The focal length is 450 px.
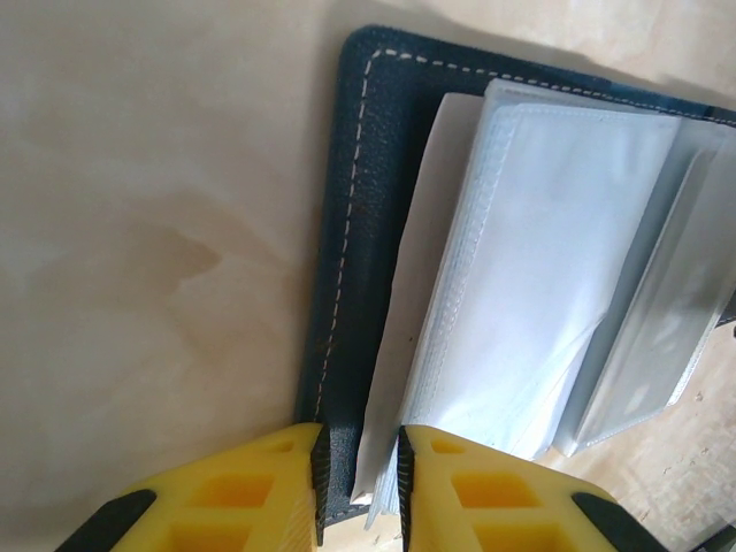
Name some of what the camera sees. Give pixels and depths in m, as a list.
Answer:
- card holder (345, 230): 0.075 m

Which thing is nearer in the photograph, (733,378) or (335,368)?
(335,368)

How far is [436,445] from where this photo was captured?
0.080 metres

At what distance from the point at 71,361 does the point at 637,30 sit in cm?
12.2

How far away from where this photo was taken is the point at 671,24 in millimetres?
98

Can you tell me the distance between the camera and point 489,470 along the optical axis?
7.0cm

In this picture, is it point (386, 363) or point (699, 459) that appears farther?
point (699, 459)

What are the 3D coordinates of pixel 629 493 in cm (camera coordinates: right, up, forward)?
(13.8, -11.0, 22.9)

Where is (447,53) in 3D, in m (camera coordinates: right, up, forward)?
(0.013, 0.035, 0.069)

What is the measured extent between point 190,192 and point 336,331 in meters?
0.035

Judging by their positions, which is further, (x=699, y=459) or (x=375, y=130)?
(x=699, y=459)

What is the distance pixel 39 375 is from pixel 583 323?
11.2cm

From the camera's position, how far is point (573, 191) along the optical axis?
0.276 feet

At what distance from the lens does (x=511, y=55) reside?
0.080 metres

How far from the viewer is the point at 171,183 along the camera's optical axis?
0.201 ft

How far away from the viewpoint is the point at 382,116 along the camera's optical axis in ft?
0.224

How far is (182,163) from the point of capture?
61mm
